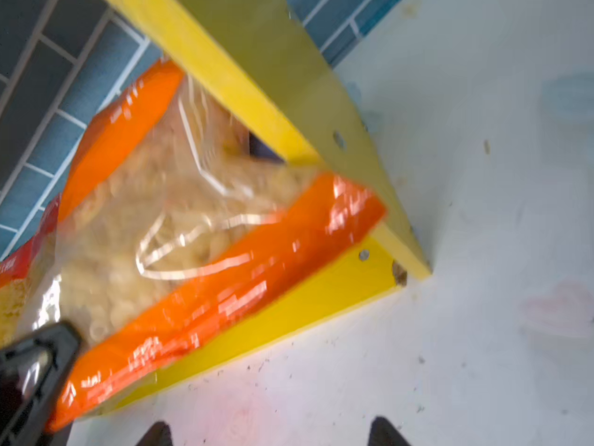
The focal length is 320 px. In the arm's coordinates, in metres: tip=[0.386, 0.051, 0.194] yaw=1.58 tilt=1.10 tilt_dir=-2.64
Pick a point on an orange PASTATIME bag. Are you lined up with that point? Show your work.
Orange PASTATIME bag: at (193, 227)
Where the gripper would land if it went straight down: (443, 420)
Error right in the image ≈ -0.030 m
Error up in the image ≈ 0.073 m
Image right, in the arm's axes = (cos(yaw), sin(yaw)) = (cos(1.58), sin(1.58)) = (-0.009, 1.000)
Image up, in the arm's axes = (-sin(yaw), cos(yaw)) = (-1.000, -0.009)
Move = error right × image right + error up × image up = -0.030 × (-0.009, 1.000) + 0.073 × (-1.000, -0.009) = (-0.073, -0.031) m
Goal = tip + move = (0.386, 0.051) + (-0.073, -0.031) = (0.313, 0.020) m
Distance to move = √((-0.073)² + (-0.031)²) = 0.079 m
Lined up (within 0.02 m)? 0.079 ≥ 0.02, so no
